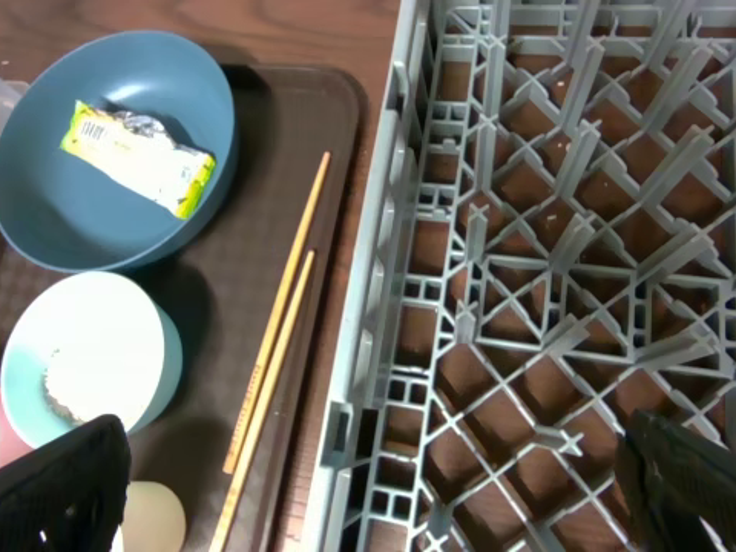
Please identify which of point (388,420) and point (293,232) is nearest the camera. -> Looking at point (388,420) and point (293,232), what sits nearer the lens is point (388,420).
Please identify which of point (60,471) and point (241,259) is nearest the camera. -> Looking at point (60,471) and point (241,259), what sits nearer the lens is point (60,471).
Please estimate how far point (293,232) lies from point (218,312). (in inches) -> Taking depth into account, point (293,232) and point (218,312) are 3.2in apart.
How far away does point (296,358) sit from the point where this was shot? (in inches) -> The camera sees point (296,358) at a depth of 13.5in.
